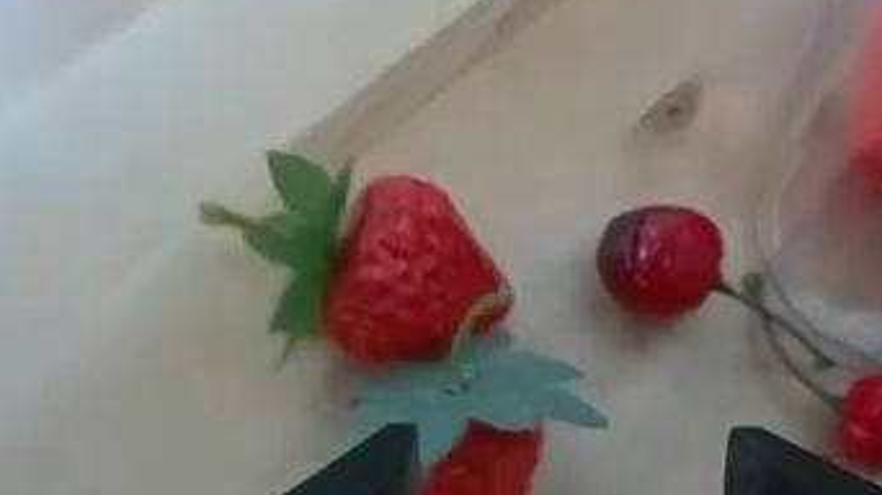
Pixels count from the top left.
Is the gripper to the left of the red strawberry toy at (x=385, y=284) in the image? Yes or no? No
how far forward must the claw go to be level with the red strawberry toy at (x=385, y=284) 33 mm ahead.
